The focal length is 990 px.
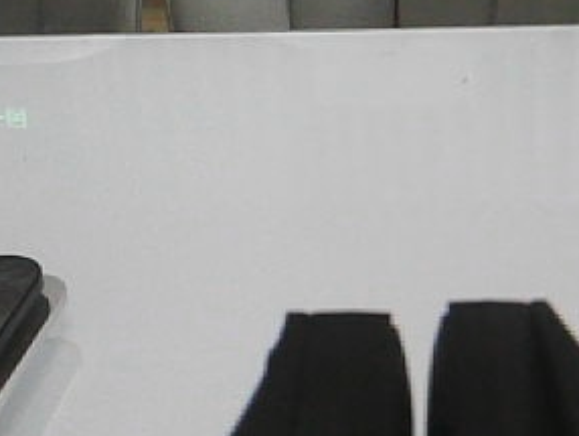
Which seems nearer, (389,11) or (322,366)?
(322,366)

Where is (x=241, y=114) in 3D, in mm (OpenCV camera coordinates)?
(-34, -74, 720)

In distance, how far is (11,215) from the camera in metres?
0.604

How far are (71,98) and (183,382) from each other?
1.249ft

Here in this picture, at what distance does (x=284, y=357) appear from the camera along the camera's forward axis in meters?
0.114

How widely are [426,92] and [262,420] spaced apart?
65.2cm

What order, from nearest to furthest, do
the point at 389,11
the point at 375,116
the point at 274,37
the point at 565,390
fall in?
the point at 565,390, the point at 375,116, the point at 274,37, the point at 389,11

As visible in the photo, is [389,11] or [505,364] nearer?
[505,364]

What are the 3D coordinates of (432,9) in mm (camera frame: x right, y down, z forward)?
(166, -243, 1141)

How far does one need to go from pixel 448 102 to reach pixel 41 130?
28.8cm

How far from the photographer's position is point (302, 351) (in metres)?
0.114

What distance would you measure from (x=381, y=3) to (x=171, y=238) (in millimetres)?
677

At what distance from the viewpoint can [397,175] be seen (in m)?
0.614

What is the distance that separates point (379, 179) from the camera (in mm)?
611

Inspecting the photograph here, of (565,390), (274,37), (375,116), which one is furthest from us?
(274,37)

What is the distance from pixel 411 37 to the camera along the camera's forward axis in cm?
84.6

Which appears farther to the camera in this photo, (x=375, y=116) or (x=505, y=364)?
(x=375, y=116)

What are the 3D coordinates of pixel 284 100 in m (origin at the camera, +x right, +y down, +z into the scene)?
(-0.004, -0.087, 0.738)

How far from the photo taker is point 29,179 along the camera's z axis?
64.8cm

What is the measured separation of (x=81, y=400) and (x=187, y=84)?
0.384 m

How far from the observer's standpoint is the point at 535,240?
20.96 inches

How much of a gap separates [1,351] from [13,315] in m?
0.020

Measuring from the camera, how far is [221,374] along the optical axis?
0.451 m
